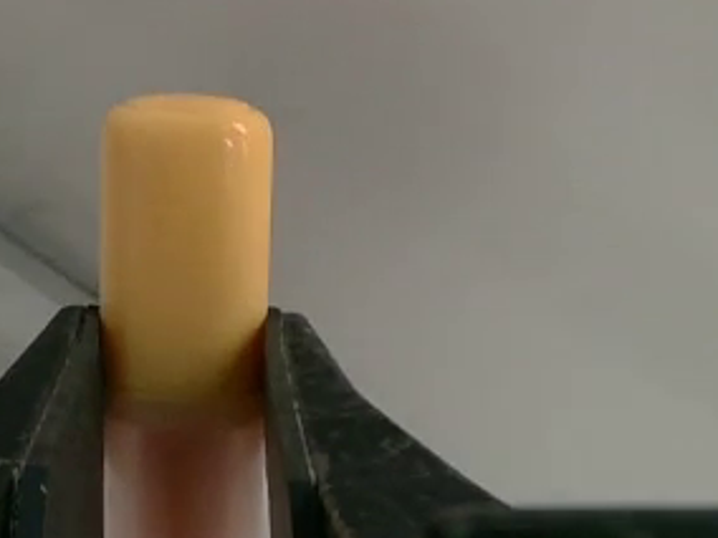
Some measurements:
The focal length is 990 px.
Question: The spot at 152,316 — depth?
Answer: 130 mm

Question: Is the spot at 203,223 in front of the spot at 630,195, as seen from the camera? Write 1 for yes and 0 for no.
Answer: 1

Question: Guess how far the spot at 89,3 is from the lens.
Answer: 495 mm

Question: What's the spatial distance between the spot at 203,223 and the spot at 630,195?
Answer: 318 mm

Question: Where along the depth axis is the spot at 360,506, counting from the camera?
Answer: 77 mm

